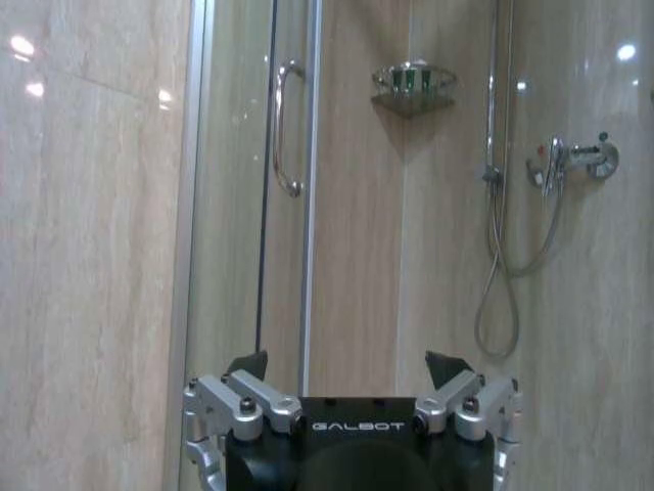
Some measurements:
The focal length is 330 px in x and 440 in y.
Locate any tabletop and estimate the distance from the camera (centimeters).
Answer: Not in this picture.
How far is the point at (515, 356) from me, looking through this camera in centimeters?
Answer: Approximately 99 centimeters.
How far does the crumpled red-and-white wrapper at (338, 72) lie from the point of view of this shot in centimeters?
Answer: Not visible.
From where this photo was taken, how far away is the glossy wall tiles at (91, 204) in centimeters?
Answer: Approximately 71 centimeters.
